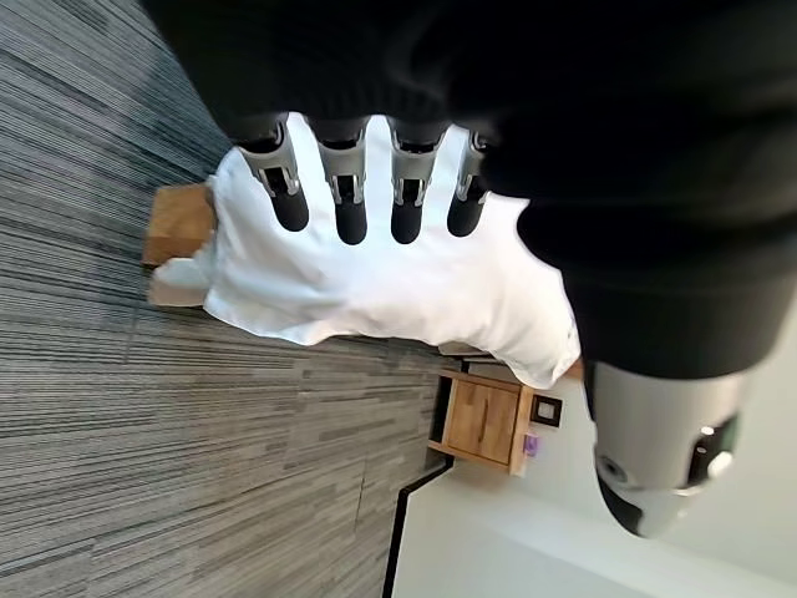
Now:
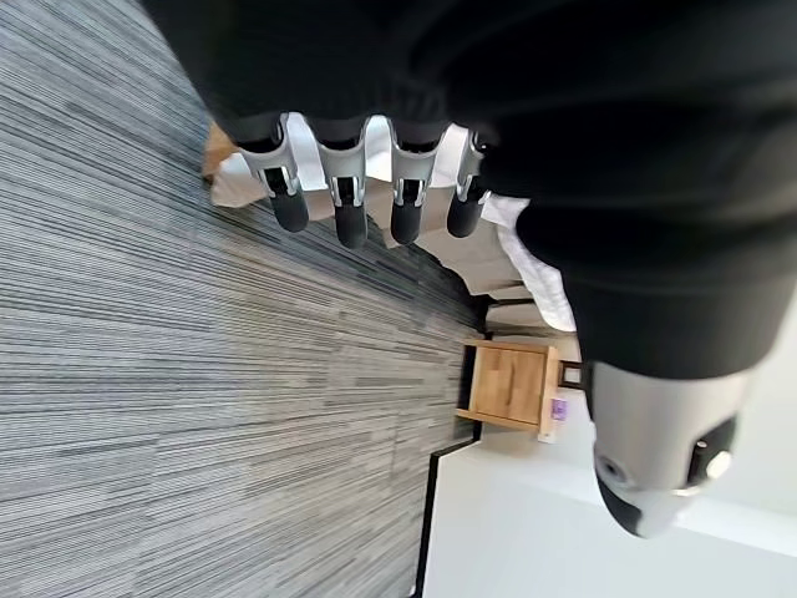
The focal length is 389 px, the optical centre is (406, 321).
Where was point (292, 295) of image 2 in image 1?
[248, 366]
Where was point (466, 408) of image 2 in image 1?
[439, 440]
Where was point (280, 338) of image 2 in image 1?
[235, 412]
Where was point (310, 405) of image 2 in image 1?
[268, 472]
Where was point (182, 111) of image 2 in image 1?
[117, 197]
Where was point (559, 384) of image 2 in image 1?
[532, 418]
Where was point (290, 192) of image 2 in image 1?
on the gripper
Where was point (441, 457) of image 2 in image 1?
[410, 494]
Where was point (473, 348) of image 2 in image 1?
[449, 380]
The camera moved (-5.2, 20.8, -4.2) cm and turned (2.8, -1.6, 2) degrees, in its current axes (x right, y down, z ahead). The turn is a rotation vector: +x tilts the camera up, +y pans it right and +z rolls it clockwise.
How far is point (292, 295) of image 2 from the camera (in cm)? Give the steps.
Same point in image 1: (248, 366)
Lens distortion: small
Corrected for the turn = (248, 366) rotated by (-2.8, 1.6, -2) degrees = (261, 390)
Disparity in y = 390 − 295 = 95 px
Pixels from centre = 390 − 321 = 69 px
Depth = (focal length × move down − pixels from centre × move ahead) / disparity = (389 × 20.8 − 69 × (-4.2)) / 95 = (8091.2 − (-289.8)) / 95 = 8381 / 95 = 88.2 cm
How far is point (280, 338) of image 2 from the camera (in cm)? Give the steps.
Same point in image 1: (235, 412)
Lens distortion: small
Corrected for the turn = (235, 412) rotated by (-2.8, 1.6, -2) degrees = (249, 437)
Disparity in y = 437 − 338 = 99 px
Pixels from centre = 437 − 321 = 116 px
Depth = (focal length × move down − pixels from centre × move ahead) / disparity = (389 × 20.8 − 116 × (-4.2)) / 99 = (8091.2 − (-487.2)) / 99 = 8578.4 / 99 = 86.7 cm
